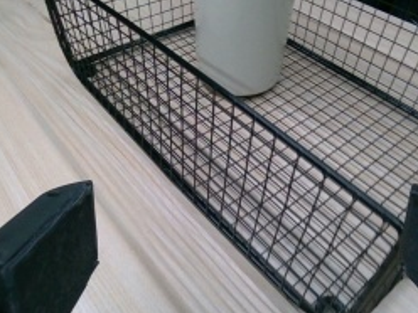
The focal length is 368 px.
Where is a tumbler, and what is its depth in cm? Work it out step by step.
Position in the image: (243, 27)
Opposite edges: (196, 32), (287, 32)
Size in pixels = 287 − 196 = 91 px
True size ≈ 7.3 cm
Depth = focal length × true size / size in pixels = 368 × 7.3 / 91 = 29.5 cm
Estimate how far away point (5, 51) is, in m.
0.38
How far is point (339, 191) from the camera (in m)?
0.26
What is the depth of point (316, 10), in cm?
44.1
